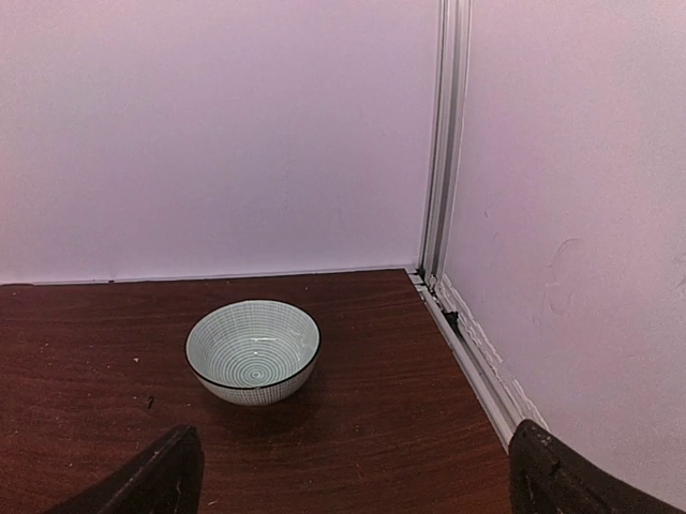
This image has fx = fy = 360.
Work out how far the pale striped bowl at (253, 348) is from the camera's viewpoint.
31.2 cm.

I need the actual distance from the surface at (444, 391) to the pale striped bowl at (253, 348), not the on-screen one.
17.8 cm.

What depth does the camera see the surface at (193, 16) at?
34.7 cm.

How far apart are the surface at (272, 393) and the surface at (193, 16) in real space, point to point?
42.4 cm.

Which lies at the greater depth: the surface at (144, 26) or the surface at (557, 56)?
The surface at (144, 26).

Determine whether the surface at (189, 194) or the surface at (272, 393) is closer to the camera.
The surface at (272, 393).

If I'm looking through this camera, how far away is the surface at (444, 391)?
31.0 cm.

